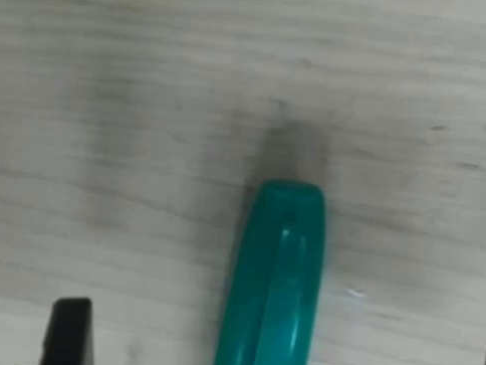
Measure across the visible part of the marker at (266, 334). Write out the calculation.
True size: about 2.1 cm
Endpoints: (219, 326), (310, 343)
Apparent size = sqrt((310 - 219)^2 + (343 - 326)^2) = 93 px
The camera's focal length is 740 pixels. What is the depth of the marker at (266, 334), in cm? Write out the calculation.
Depth = focal length * true size / apparent size = 740 * 2.1 / 93 = 16.7 cm
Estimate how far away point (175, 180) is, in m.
0.173
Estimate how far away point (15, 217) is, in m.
0.177
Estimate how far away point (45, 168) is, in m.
0.172
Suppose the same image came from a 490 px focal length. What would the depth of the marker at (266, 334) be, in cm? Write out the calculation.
Depth = focal length * true size / apparent size = 490 * 2.1 / 93 = 11.1 cm
